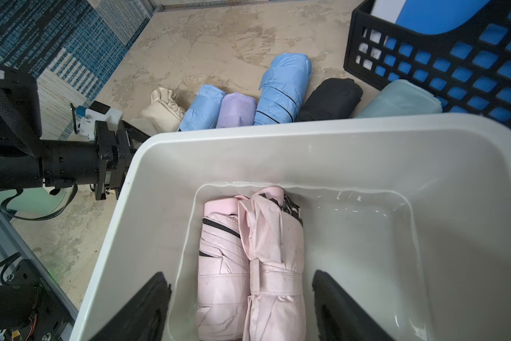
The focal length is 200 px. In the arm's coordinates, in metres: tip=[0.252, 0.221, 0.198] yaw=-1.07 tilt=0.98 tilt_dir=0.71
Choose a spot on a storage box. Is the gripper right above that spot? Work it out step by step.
Storage box: at (405, 190)
Spot straight below the gripper: (277, 284)
Error right in the picture ≈ 0.140 m
Error up in the picture ≈ 0.082 m
Picture right, in the arm's axes = (cos(yaw), sin(yaw)) = (cos(-1.07), sin(-1.07)) = (0.480, -0.877)
Picture up, in the arm's axes = (-sin(yaw), cos(yaw)) = (0.877, 0.480)
Move = error right × picture right + error up × picture up = 0.140 × (0.480, -0.877) + 0.082 × (0.877, 0.480) = (0.139, -0.083) m
Goal = tip + move = (0.252, 0.221) + (0.139, -0.083) = (0.391, 0.138) m
Distance to move = √(0.139² + (-0.083)²) = 0.162 m
Lined up (within 0.02 m)? 0.162 ≥ 0.02, so no
